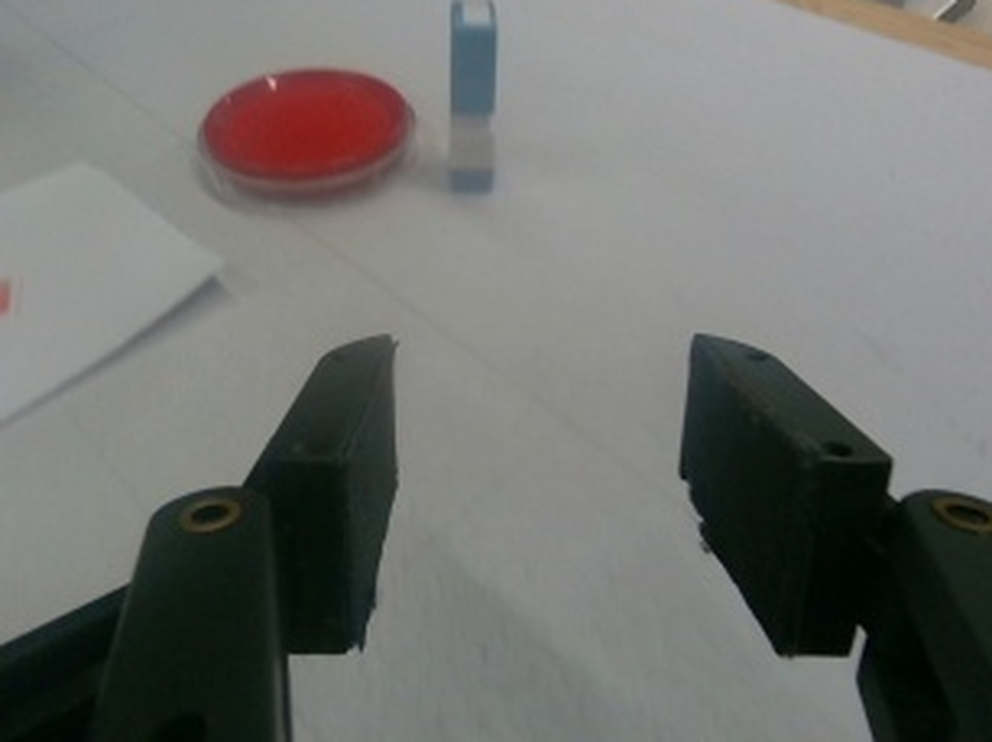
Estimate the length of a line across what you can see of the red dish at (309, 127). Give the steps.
Actual size ~ 7.6 cm
Edges: (202, 131), (410, 131)
Apparent size = 410 - 202 = 208 px
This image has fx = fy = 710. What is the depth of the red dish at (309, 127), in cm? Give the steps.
Depth = focal length * actual size / apparent size = 710 * 7.6 / 208 = 25.9 cm
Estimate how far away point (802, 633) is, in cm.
7.4
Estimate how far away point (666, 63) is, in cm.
32.8
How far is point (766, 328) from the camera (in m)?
0.212
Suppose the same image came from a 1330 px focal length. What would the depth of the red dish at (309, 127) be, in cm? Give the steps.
Depth = focal length * actual size / apparent size = 1330 * 7.6 / 208 = 48.6 cm
